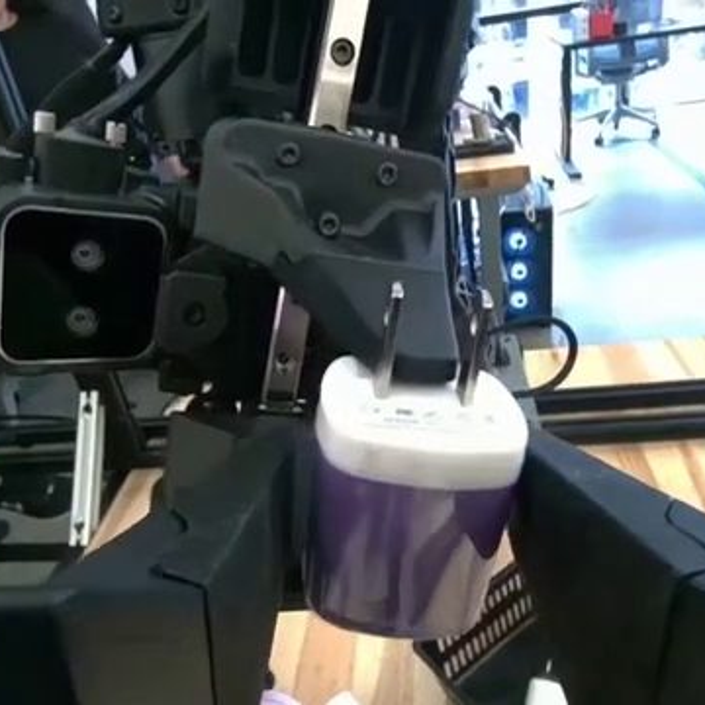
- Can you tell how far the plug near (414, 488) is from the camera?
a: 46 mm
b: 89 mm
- b
